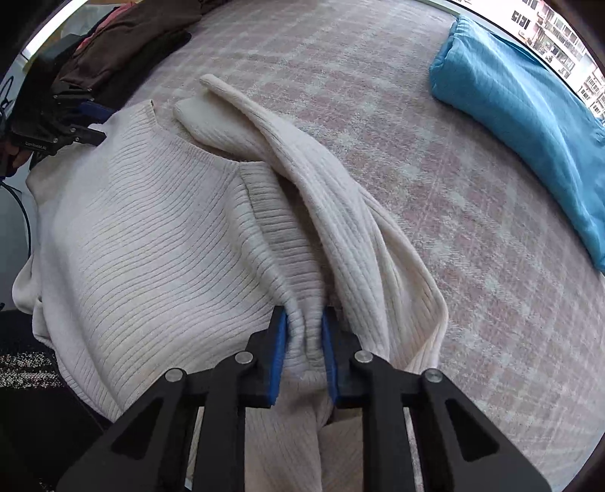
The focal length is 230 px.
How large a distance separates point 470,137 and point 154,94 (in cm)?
42.6

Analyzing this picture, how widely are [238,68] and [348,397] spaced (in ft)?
1.131

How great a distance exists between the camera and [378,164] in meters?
0.176

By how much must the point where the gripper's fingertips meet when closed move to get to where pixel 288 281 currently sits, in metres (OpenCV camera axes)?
(-0.008, -0.023, -0.013)

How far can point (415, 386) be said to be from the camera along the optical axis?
6.7cm

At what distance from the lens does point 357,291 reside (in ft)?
0.328

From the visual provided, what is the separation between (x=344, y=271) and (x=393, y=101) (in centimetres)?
20.2

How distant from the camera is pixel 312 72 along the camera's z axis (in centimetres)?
20.9

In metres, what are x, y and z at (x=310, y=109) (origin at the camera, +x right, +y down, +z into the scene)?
(0.008, -0.140, 0.195)

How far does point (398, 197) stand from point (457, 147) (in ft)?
0.318

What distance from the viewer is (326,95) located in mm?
198

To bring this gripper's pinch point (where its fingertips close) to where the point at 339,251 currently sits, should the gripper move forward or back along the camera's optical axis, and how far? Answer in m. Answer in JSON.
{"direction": "back", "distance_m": 0.028}

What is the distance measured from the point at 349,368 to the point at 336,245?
0.169ft

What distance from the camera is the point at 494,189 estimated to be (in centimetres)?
16.0

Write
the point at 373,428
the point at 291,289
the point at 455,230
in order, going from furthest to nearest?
1. the point at 455,230
2. the point at 291,289
3. the point at 373,428

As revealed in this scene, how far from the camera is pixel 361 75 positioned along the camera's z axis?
201 mm

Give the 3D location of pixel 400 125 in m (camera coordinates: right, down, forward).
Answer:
(0.094, -0.122, 0.183)

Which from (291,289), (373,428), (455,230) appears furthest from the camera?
(455,230)

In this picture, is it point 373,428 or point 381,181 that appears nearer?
point 373,428

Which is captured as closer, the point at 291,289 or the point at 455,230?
the point at 291,289

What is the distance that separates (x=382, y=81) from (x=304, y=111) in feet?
0.341

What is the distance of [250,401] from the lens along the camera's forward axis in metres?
0.064

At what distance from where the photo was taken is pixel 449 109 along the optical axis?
0.182 meters

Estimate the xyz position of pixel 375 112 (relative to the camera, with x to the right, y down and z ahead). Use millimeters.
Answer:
(71, -136, 188)

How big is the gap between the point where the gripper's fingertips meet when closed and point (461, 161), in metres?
0.201

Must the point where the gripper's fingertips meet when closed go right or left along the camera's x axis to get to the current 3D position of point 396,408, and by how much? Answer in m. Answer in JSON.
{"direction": "right", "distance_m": 0.026}
